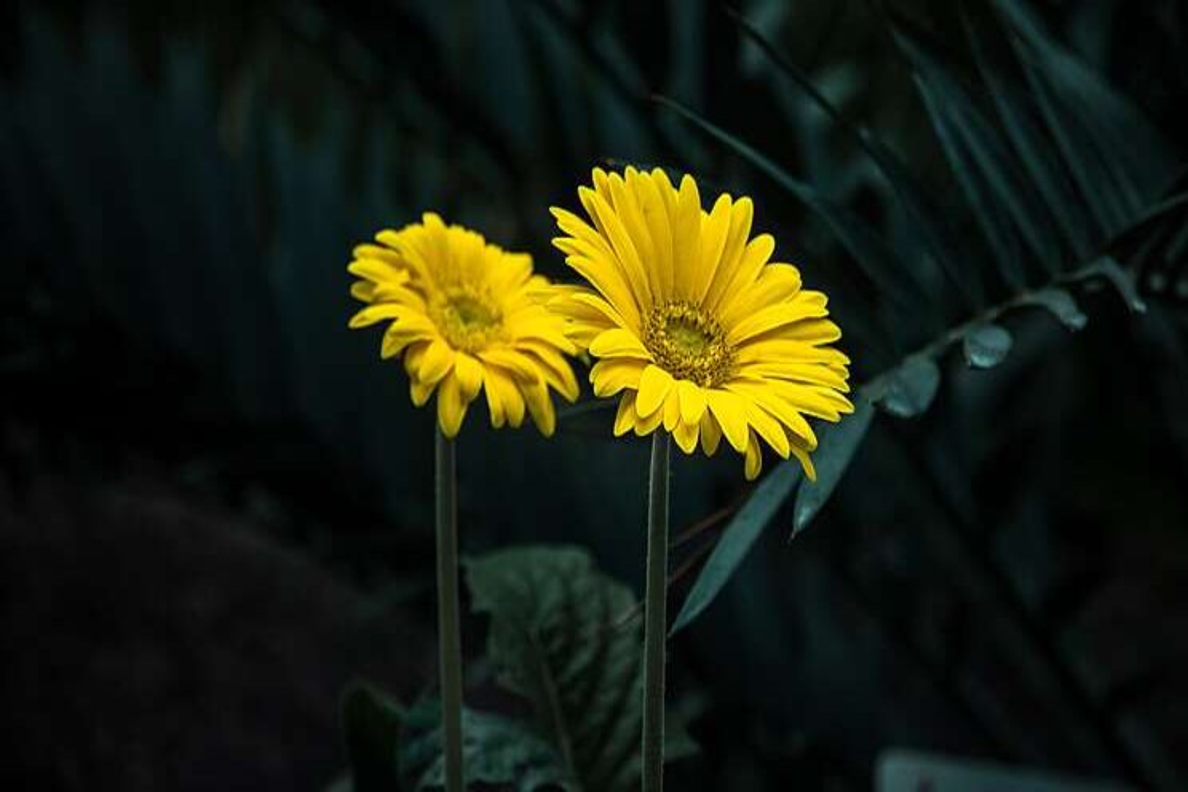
Query: The yellow petal at [657, 229] to the smaller yellow flower at [465, 323], how far?
Result: 0.091 m
Query: What's the range from the camera to the spot at [695, 227]?
Result: 0.796 m
Query: the depth at the smaller yellow flower at [465, 323]?
Result: 0.847 m
Query: Checking: how far is the spot at [590, 261] from my camera right now?
Result: 0.758 m
Query: Let me know the depth of the yellow petal at [657, 229].
Result: 0.791 m
Query: How far off is the flower center at [689, 344] from whoever took this picture?
Result: 0.789 m
